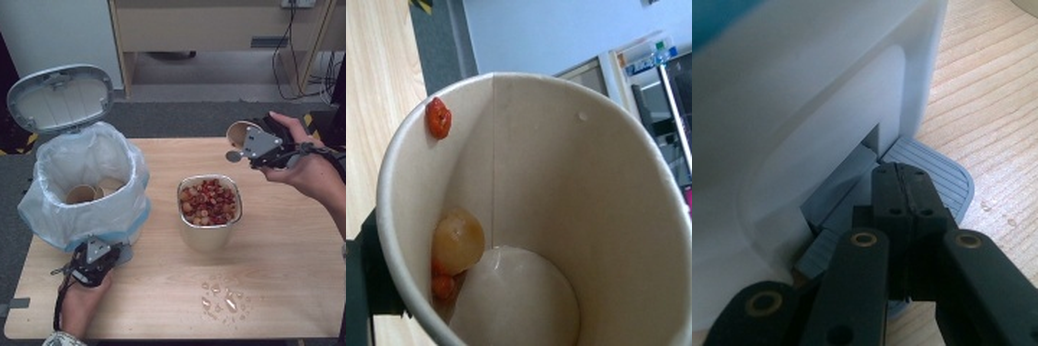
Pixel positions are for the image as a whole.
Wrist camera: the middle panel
* **dist the paper cup at (542, 209) to point (521, 111):** 0.046 meters
* **dist point (591, 69) to point (368, 95):** 1.181 meters
* **dist point (686, 274) to point (407, 80):** 0.453 meters
* **dist point (560, 58) to point (496, 105):** 1.432 meters
* **the paper cup at (542, 209) distance from viewpoint:** 0.138 meters
* **farther from viewpoint point (560, 58) vs point (521, 111):** point (560, 58)
* **point (407, 80) depth value:** 0.443 meters
